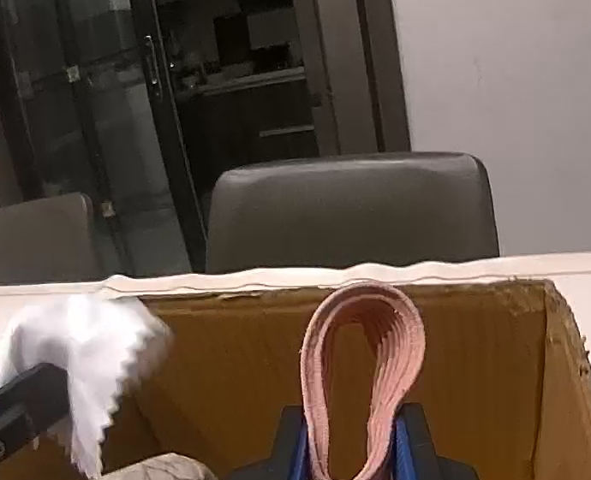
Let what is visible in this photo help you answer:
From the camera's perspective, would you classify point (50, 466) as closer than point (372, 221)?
Yes

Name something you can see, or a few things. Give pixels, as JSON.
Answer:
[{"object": "pink band", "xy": [363, 376]}]

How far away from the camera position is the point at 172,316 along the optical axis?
0.829 ft

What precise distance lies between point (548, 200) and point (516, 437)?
3.911ft

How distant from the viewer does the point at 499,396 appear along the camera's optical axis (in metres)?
0.222

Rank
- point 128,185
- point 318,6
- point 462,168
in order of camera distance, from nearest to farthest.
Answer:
point 462,168
point 318,6
point 128,185

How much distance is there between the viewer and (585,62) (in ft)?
3.609

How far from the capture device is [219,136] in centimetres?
348.6

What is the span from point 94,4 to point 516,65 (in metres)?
1.292

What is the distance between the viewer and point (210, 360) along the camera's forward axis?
258 millimetres

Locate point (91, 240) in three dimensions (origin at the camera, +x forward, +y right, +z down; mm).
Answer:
(757, -309, -4)

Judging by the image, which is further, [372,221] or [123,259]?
[123,259]

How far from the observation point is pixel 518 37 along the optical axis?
112.9cm

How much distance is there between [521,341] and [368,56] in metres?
1.246

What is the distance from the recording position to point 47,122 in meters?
1.753

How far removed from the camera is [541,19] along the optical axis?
3.590ft

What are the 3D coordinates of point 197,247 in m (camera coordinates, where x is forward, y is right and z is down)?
(1.760, -0.330, 0.023)

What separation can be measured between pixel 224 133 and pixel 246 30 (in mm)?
763
